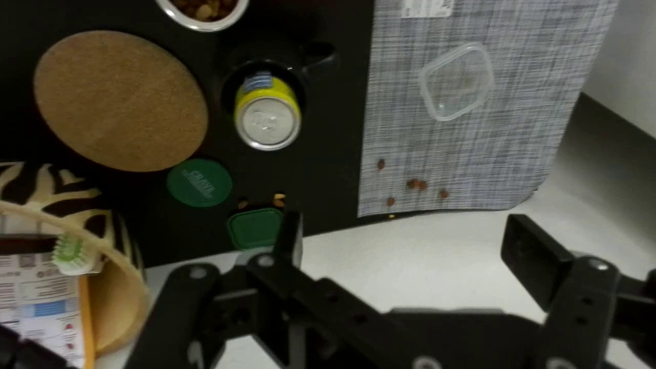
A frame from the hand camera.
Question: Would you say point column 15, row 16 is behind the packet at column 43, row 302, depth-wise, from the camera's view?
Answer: No

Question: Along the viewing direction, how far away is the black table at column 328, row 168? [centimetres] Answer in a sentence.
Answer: The black table at column 328, row 168 appears at a camera distance of 57.8 cm.

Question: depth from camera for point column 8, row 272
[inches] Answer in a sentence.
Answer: Seen from the camera, point column 8, row 272 lies at a depth of 18.2 in.

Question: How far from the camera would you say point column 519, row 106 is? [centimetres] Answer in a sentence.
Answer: Point column 519, row 106 appears at a camera distance of 56.6 cm.

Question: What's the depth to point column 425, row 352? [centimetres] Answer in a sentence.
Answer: Point column 425, row 352 appears at a camera distance of 7.2 cm.

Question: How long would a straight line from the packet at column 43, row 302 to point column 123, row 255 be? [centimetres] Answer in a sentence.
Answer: Measured point to point, the packet at column 43, row 302 and point column 123, row 255 are 17.2 cm apart.

